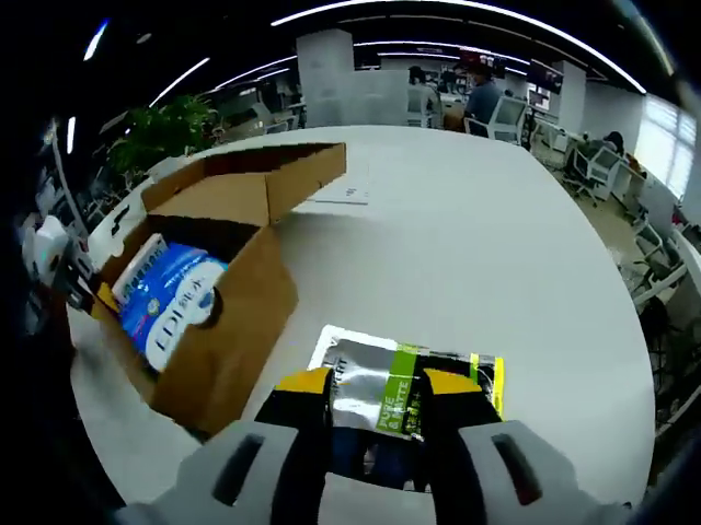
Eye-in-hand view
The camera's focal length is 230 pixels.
I'd like to know which is nearer the camera: the spot at 523,237 or the spot at 324,94. Answer in a sentence.
The spot at 523,237 is the nearer one.
Depth-wise, the spot at 372,313 or the spot at 463,247: which comes first? Answer in a sentence.
The spot at 372,313 is nearer.
In this picture, how far from the camera is the spot at 542,376? Answer in a sentence.
It's 5.8 in away.
Give me the range from the camera to the spot at 242,91. Tell me briefly.
Estimated at 134.1 in.
